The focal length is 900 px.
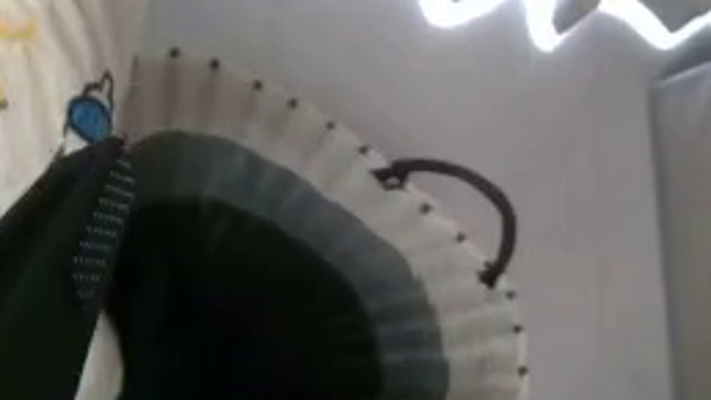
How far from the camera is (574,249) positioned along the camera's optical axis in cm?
135.5

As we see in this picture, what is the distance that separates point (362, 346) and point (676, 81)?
2.503ft

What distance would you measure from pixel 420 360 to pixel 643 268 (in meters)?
0.586

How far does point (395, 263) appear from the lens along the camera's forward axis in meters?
0.947

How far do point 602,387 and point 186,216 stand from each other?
0.690 m

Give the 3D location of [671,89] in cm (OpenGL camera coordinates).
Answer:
(53.3, 18.6, -146.9)

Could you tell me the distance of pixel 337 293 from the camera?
1058mm

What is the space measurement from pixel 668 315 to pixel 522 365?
69.8 centimetres

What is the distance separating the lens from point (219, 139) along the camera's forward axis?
35.46 inches

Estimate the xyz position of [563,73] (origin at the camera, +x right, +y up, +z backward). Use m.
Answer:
(0.334, 0.203, -1.402)

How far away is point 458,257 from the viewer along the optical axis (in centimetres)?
82.8

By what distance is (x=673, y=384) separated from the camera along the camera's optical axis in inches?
54.08

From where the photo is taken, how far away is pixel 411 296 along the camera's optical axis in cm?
95.4

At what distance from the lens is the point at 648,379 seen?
1.359m

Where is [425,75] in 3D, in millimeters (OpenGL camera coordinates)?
(107, 185, -1318)

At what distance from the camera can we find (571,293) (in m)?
1.339
